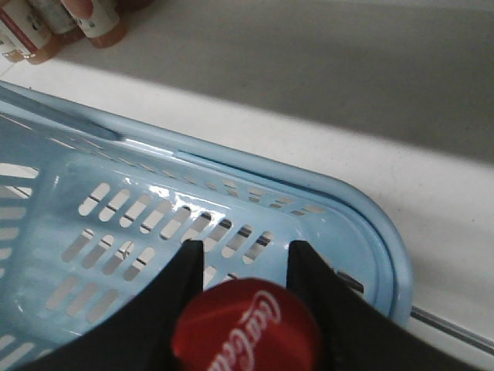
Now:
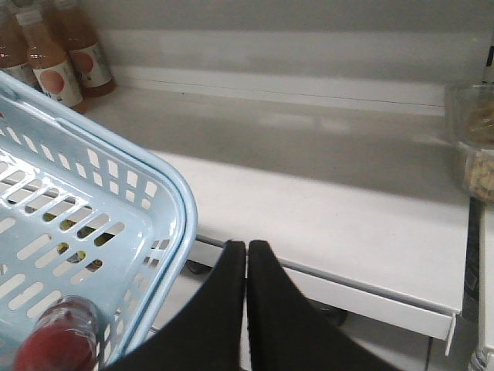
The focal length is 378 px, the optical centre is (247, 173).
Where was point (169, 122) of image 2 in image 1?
[224, 45]
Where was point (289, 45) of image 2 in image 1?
out of view
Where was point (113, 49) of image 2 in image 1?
out of view
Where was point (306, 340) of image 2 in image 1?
on the gripper
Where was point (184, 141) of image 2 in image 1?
[244, 78]
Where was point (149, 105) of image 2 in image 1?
[199, 17]
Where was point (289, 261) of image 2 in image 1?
hidden
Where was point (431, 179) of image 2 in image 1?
out of view
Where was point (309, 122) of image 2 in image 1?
[423, 40]
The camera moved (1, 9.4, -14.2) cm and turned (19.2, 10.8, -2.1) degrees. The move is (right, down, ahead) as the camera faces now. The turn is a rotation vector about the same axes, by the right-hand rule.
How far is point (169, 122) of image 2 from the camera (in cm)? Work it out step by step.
In image 1: (224, 45)
Lens distortion: small
Corrected for the turn = (224, 45) rotated by (-19.2, -10.8, 2.1) degrees = (156, 173)
Disparity in y = 173 - 122 = 51 px
Pixels from centre = 173 - 173 = 0 px
Depth = (focal length · move down - pixels from centre · move ahead) / disparity = (378 · 9.4 - 0 · (-14.2)) / 51 = (3553.2 - 0) / 51 = 3553.2 / 51 = 69.7 cm
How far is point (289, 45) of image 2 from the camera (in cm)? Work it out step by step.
In image 1: out of view, so can't triangulate
Depth ≈ 63.1 cm
